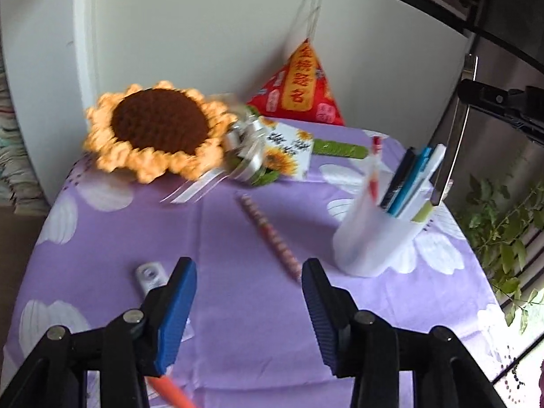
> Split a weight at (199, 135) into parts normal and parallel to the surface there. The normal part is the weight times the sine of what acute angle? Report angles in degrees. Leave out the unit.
36
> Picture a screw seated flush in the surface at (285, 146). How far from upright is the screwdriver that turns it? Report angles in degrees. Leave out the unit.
9
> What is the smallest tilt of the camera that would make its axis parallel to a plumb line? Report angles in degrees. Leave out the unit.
46
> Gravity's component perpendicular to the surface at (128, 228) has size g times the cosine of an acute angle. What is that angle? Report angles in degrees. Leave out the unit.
0
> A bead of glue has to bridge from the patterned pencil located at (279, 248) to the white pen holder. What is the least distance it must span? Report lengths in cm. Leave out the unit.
4
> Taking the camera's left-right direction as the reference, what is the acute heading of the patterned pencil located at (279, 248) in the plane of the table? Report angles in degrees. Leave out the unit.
57
